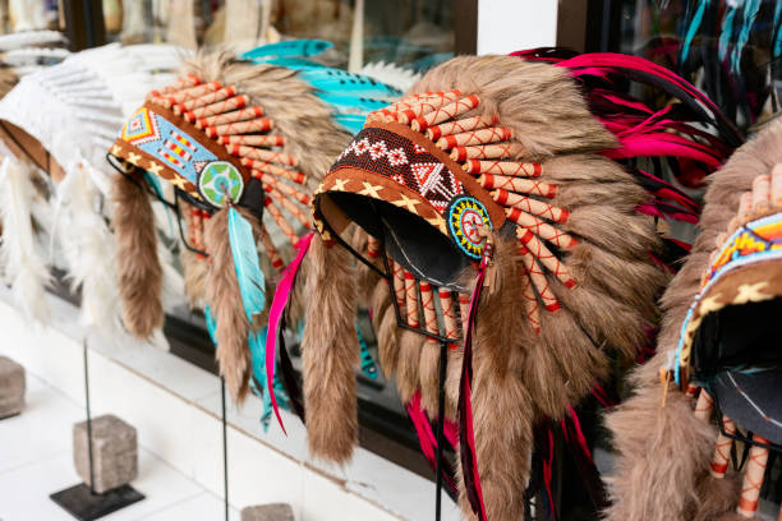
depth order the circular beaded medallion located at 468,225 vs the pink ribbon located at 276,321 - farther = the pink ribbon
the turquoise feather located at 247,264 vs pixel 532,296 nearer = pixel 532,296
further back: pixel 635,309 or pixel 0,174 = pixel 0,174
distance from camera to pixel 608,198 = 108.0 centimetres
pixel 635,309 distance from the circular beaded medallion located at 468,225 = 18.3 centimetres
